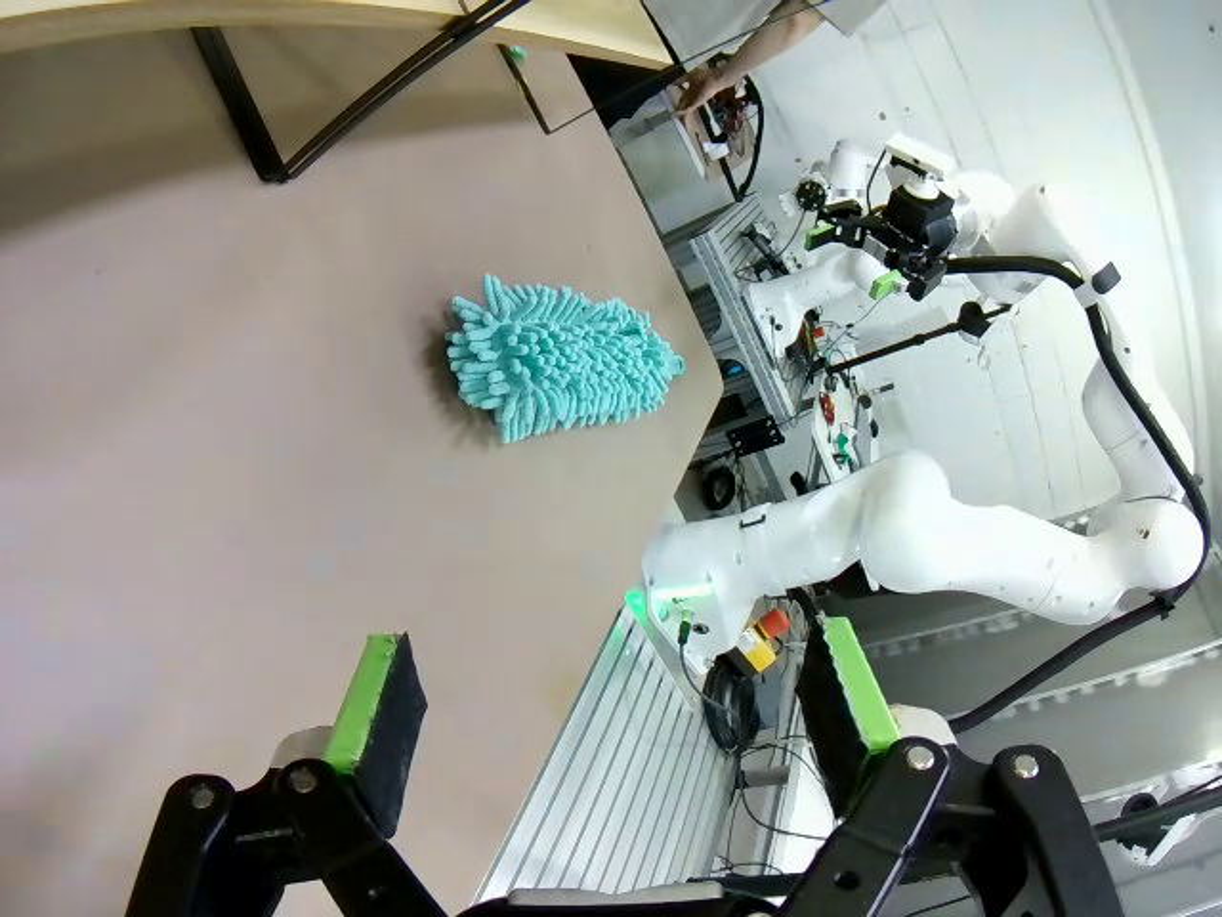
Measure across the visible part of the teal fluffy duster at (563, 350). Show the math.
Real size ≈ 11.0 cm
Opposite edges: (552, 289), (578, 424)
Size in pixels = √((578 - 552)² + (424 - 289)²) = 137 px
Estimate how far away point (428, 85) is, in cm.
52.1
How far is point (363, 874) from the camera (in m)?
0.08
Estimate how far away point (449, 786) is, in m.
0.36
